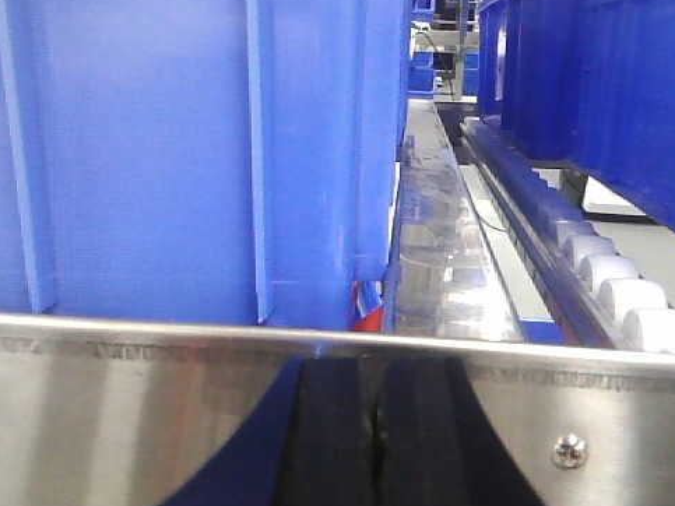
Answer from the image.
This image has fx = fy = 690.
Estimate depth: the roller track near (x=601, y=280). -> The roller track near (x=601, y=280) sits about 350 mm away.
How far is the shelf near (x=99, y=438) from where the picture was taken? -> Approximately 207 mm.
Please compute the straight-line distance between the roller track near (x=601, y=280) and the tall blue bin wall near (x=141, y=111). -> That's roughly 244 mm.
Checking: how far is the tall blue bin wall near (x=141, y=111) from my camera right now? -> 212 mm.
